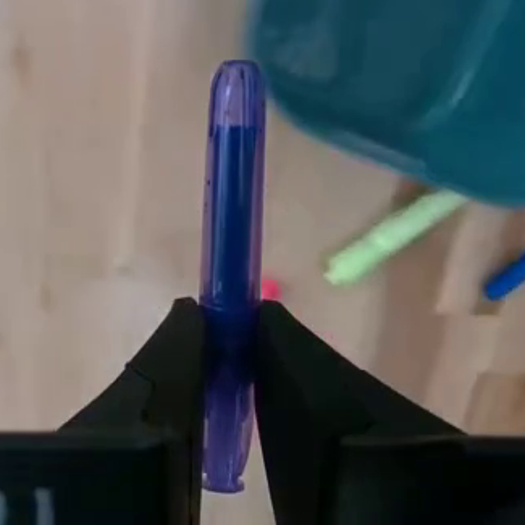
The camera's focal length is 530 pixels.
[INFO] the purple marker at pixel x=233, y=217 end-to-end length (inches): 3.0
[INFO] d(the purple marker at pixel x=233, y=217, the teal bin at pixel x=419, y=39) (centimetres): 20.4
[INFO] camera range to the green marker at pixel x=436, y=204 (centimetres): 26.0
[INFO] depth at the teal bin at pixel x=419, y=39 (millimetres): 242
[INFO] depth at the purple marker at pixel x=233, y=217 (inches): 3.4
